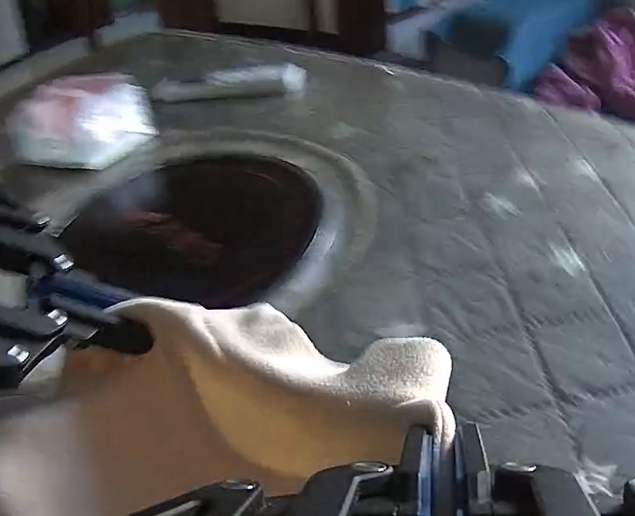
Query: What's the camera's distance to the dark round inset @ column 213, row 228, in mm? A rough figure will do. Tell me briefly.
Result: 443 millimeters, roughly.
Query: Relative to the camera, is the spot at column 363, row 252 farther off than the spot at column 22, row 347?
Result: Yep
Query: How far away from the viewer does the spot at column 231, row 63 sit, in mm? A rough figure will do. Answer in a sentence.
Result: That's 745 millimeters.
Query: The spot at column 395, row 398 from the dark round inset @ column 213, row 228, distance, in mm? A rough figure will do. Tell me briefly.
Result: Roughly 302 millimeters.
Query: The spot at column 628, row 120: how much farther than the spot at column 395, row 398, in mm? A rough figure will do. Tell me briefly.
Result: Roughly 1037 millimeters farther from the camera.
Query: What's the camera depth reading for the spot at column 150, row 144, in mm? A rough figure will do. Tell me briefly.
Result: 578 millimeters from the camera.
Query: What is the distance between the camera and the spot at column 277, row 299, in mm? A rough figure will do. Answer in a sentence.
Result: The camera is 369 millimeters from the spot at column 277, row 299.
